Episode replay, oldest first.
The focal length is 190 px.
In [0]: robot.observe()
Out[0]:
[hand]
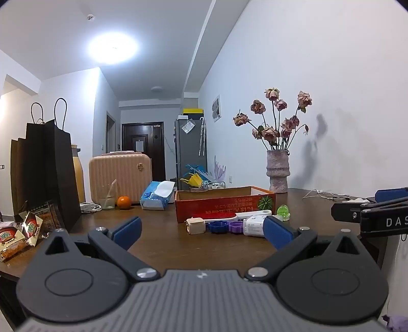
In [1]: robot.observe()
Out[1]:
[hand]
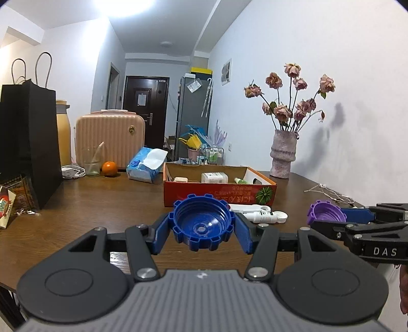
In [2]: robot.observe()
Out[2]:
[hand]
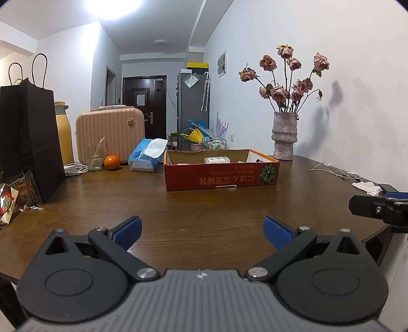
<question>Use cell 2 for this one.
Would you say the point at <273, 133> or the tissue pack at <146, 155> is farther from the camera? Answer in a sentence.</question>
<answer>Of the point at <273, 133> and the tissue pack at <146, 155>, the more distant from the viewpoint is the point at <273, 133>.</answer>
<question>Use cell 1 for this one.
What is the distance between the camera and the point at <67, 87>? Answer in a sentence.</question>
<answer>The point at <67, 87> has a depth from the camera of 223.1 centimetres.</answer>
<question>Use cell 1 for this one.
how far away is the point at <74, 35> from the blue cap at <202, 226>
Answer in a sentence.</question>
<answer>Measured point to point, the blue cap at <202, 226> and the point at <74, 35> are 367.2 centimetres apart.</answer>
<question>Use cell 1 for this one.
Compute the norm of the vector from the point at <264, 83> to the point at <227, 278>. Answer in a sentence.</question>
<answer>The actual distance between the point at <264, 83> and the point at <227, 278> is close to 168.8 centimetres.</answer>
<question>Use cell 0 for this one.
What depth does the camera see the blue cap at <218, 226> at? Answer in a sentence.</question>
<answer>The blue cap at <218, 226> has a depth from the camera of 45.7 centimetres.</answer>
